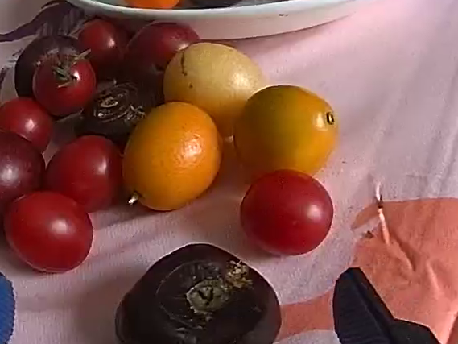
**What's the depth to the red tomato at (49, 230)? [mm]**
159

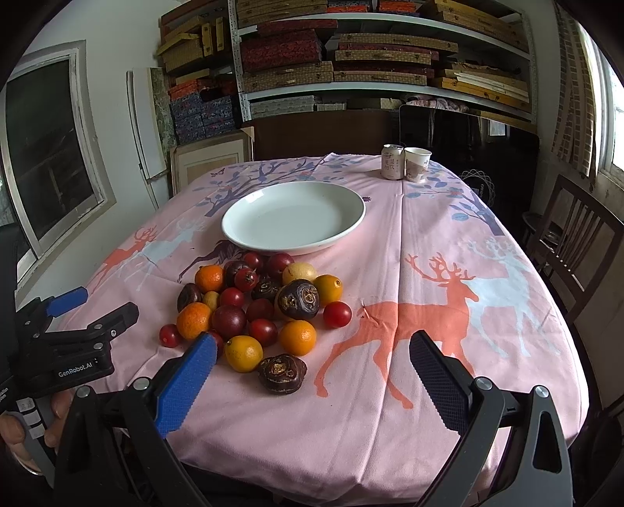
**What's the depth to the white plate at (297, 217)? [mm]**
452

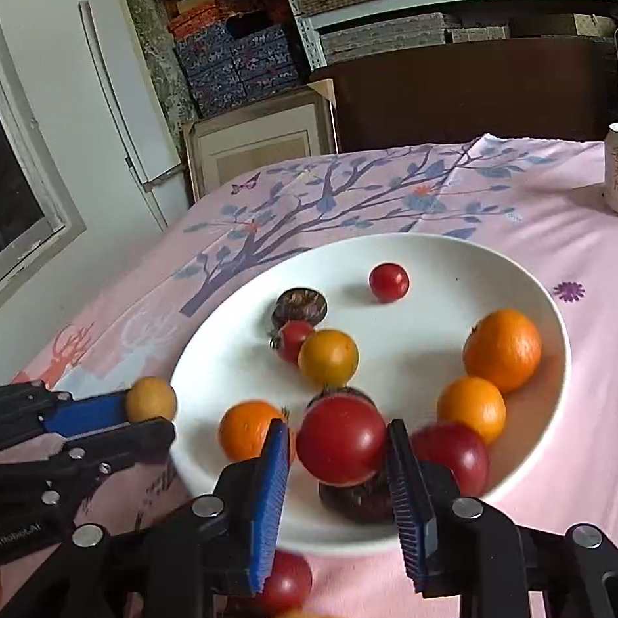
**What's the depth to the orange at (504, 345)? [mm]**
197

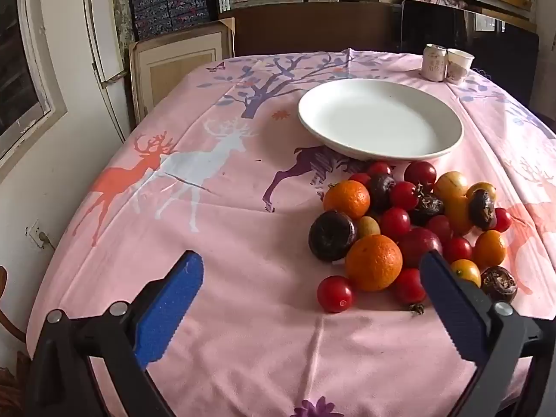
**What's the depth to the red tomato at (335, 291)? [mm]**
184

